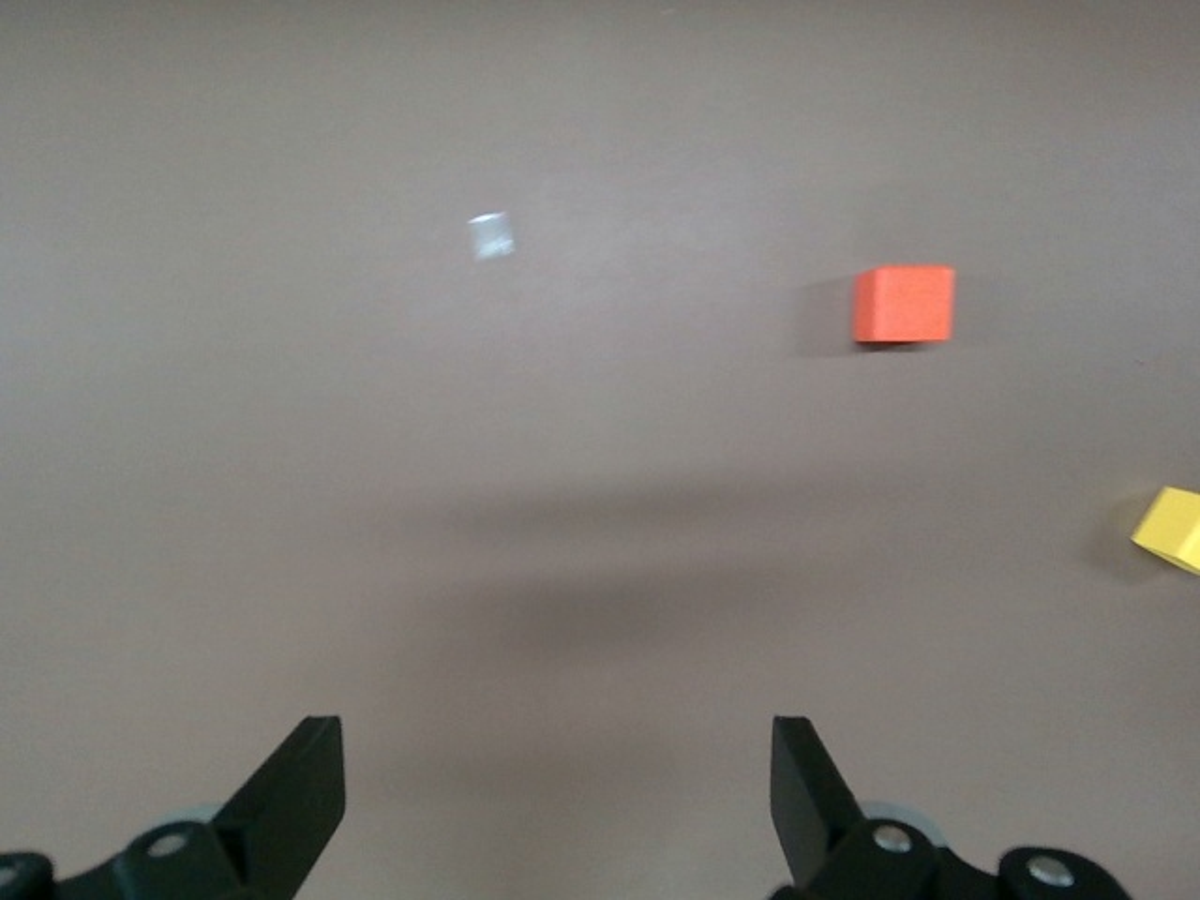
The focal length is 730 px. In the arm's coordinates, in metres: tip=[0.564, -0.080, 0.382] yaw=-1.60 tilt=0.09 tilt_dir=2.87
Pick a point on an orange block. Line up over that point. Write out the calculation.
Orange block: pixel (902, 300)
Where the gripper would land: (603, 453)
Gap right in the image ≈ 0.204 m
Gap up in the image ≈ 0.106 m
Image right, in the arm's axes = (cos(yaw), sin(yaw)) = (cos(-1.60), sin(-1.60)) = (-0.029, -1.000)
Image up, in the arm's axes = (-sin(yaw), cos(yaw)) = (1.000, -0.029)
Move = gap right × image right + gap up × image up = 0.204 × (-0.029, -1.000) + 0.106 × (1.000, -0.029) = (0.100, -0.207) m
Target = tip + move = (0.564, -0.080) + (0.100, -0.207) = (0.664, -0.287) m
Distance to move = √(0.100² + (-0.207)²) = 0.230 m
Lined up before the move (within 0.02 m)? 0.230 ≥ 0.02, so no
